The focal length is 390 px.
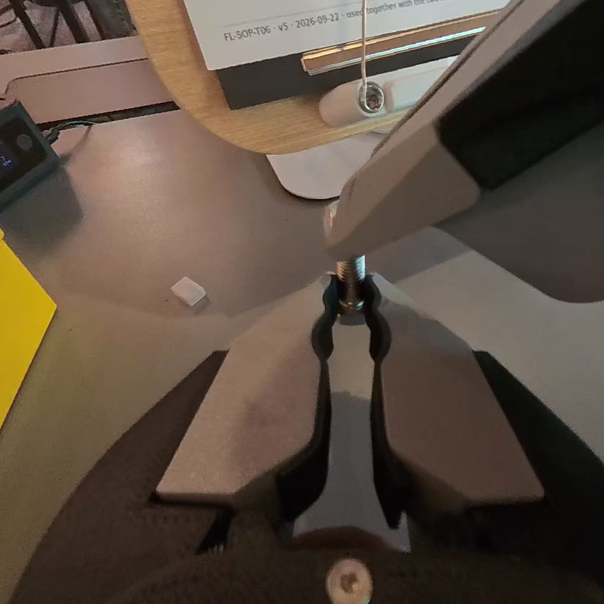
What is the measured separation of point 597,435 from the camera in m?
0.154

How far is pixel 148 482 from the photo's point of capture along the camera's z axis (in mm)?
69

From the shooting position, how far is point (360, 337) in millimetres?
201

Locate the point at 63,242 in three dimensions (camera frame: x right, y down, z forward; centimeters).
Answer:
(-14.7, -3.7, 27.2)

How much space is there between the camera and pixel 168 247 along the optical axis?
25.8 cm

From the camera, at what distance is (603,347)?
0.178m

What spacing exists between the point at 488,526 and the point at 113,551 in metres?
0.056

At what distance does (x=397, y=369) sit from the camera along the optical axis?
0.087 m

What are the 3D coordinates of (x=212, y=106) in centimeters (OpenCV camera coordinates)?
(-3.4, -7.9, 16.8)

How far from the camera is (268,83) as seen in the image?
0.541 ft

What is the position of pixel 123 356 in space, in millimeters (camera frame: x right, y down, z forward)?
(-88, 28, 213)

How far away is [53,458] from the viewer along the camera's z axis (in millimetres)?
186

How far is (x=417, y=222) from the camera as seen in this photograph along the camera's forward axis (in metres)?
0.079

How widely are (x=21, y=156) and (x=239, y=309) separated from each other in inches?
7.75
